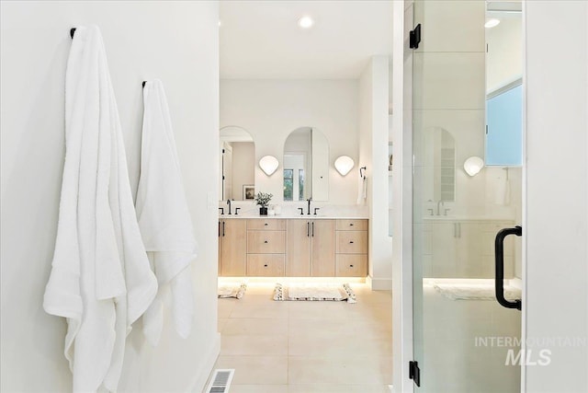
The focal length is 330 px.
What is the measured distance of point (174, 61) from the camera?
1600mm

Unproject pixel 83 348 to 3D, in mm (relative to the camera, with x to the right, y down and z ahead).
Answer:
(-499, 359, 783)

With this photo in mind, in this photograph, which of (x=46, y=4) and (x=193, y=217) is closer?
(x=46, y=4)

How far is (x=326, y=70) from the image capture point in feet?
15.0

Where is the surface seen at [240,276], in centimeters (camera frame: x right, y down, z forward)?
(-72, 107, 441)

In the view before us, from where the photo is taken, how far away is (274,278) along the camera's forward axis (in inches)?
177

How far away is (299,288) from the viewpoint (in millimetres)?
4188

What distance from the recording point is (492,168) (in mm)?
1156

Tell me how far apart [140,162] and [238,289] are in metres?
3.13

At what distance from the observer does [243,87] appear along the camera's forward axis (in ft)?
16.2

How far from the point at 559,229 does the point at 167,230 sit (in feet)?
3.58

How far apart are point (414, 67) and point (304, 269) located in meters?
3.22

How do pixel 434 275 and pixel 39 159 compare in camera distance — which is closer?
pixel 39 159

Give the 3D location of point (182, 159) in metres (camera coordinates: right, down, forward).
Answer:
(-0.57, -0.19, 1.68)

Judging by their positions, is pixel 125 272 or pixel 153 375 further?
pixel 153 375

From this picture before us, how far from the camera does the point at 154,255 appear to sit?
121 centimetres

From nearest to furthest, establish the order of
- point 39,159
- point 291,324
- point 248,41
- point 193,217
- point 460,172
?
point 39,159, point 460,172, point 193,217, point 291,324, point 248,41

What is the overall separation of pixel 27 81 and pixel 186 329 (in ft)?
3.03

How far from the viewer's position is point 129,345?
1.17 metres

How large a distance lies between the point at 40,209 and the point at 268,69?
421 centimetres

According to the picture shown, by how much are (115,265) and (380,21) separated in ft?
11.4

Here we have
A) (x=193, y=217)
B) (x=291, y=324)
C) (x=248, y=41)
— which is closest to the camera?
(x=193, y=217)

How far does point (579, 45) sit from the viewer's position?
61cm
